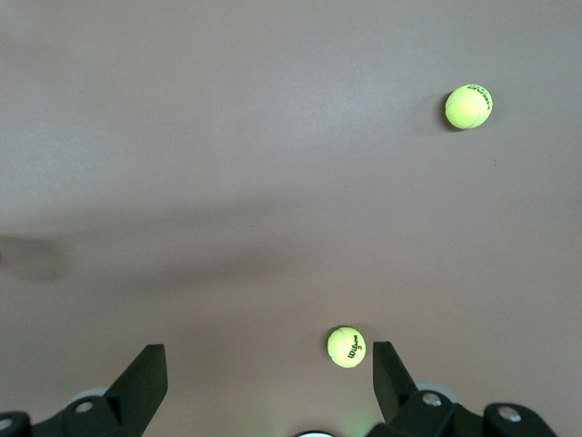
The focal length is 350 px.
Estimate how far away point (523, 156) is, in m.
0.599
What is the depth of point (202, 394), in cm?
69.2
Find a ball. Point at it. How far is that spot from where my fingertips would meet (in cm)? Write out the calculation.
Where the fingertips would meet: pixel (269, 348), depth ≈ 16.4 cm
Ball: pixel (469, 104), depth ≈ 52.9 cm
Forward = object depth - fingertip depth = 52.9 - 16.4 = 36.5 cm
Right of the fingertips ≈ 27.8 cm
Down from the fingertips ≈ -23.5 cm
Total distance = √(forward² + right² + down²) = √(36.5² + 27.8² + (-23.5)²) = 51.5 cm
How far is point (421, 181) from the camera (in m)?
0.608
